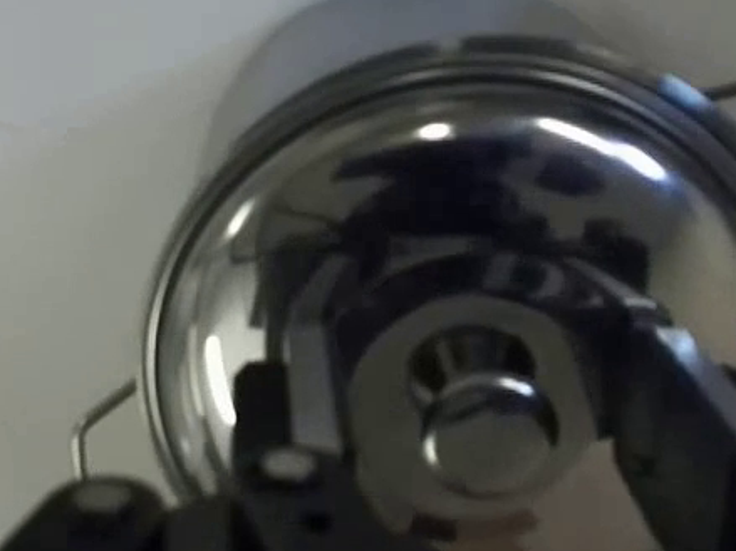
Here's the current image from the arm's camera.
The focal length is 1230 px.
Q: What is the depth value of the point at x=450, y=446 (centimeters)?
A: 17.3
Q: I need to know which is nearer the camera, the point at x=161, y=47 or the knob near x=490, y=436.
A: knob near x=490, y=436
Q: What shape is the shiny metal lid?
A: Round and domed
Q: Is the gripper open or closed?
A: The gripper is open.
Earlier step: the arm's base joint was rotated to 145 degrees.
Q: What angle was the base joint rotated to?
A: The base joint was rotated to 145 degrees.
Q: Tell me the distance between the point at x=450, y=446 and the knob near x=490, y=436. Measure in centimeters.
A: 0.6
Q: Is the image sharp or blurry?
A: Somewhat blurry
